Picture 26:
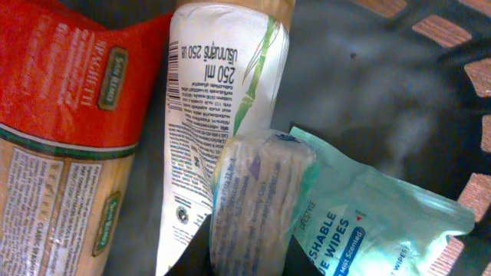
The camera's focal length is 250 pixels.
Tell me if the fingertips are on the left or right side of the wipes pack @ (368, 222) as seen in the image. left
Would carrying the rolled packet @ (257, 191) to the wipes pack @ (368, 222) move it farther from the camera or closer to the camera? farther
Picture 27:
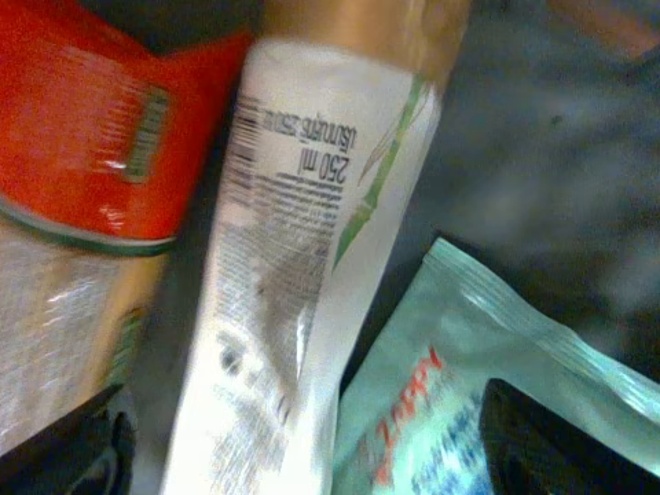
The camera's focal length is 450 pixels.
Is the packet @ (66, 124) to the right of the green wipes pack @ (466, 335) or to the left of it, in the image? left
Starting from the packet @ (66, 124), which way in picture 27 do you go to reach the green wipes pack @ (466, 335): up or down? down
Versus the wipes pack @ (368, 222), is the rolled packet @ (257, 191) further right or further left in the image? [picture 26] left
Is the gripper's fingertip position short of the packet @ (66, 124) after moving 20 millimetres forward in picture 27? Yes
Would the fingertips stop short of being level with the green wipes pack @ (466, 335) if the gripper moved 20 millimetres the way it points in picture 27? Yes
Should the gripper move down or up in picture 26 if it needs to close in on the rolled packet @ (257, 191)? up
